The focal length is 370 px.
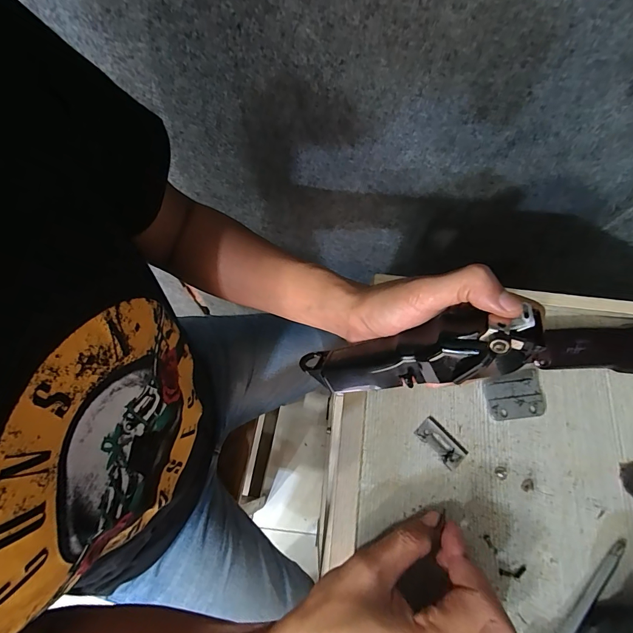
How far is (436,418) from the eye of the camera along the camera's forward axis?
307mm

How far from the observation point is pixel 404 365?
0.256 m

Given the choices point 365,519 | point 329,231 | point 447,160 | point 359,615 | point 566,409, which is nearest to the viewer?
point 359,615

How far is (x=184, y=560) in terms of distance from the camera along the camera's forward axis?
52.4 cm

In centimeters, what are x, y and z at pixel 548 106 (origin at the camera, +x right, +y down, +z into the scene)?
(26.1, -23.6, 41.5)

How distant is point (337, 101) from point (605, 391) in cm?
40.2

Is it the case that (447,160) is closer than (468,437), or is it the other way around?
(468,437)

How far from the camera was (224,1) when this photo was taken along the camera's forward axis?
0.343 metres

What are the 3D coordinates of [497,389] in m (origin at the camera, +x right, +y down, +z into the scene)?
(0.153, 0.062, 0.313)

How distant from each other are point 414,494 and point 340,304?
159 millimetres

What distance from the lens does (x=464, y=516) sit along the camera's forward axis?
0.281m

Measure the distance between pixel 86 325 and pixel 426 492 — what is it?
27.4 cm

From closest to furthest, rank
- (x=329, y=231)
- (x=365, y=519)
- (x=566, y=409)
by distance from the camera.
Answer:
(x=365, y=519) < (x=566, y=409) < (x=329, y=231)

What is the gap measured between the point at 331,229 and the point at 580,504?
20.54 inches

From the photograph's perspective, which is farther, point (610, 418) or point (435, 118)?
point (435, 118)

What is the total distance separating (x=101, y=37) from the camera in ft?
1.275

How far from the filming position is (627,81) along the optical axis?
0.383m

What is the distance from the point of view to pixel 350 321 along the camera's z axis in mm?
293

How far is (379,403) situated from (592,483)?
17.5cm

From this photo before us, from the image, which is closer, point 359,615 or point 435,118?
point 359,615

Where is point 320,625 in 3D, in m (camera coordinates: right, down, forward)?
(0.002, 0.182, 0.218)

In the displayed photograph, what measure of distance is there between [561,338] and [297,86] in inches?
14.82

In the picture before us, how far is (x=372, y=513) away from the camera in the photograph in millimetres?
282
